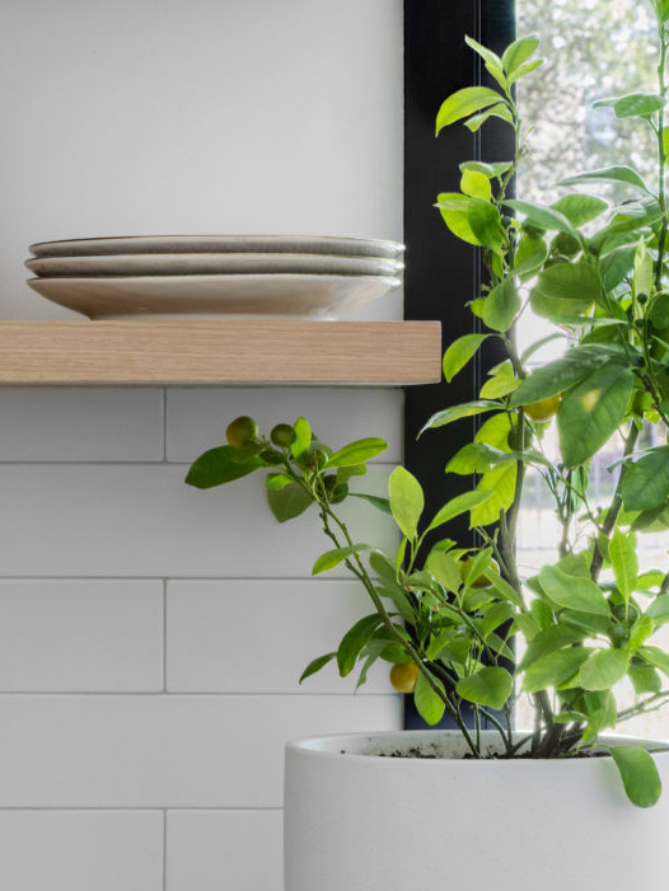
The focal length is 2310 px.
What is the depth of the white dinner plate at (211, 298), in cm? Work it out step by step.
Opposite edges: (41, 295), (386, 291)
True span ≈ 25.4 cm
Span in the image = √((386 - 41)² + (295 - 291)²) = 345 px
Distance = focal length · true span / span in the image = 2310 · 25.4 / 345 = 170.1 cm
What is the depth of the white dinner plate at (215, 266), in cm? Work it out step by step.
Opposite edges: (29, 266), (401, 266)
True span ≈ 27.2 cm
Span in the image = 401 - 29 = 372 px
Distance = focal length · true span / span in the image = 2310 · 27.2 / 372 = 168.9 cm
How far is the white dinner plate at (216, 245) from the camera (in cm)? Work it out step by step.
Opposite edges: (32, 243), (403, 248)
True span ≈ 27.1 cm
Span in the image = √((403 - 32)² + (248 - 243)²) = 371 px
Distance = focal length · true span / span in the image = 2310 · 27.1 / 371 = 168.7 cm
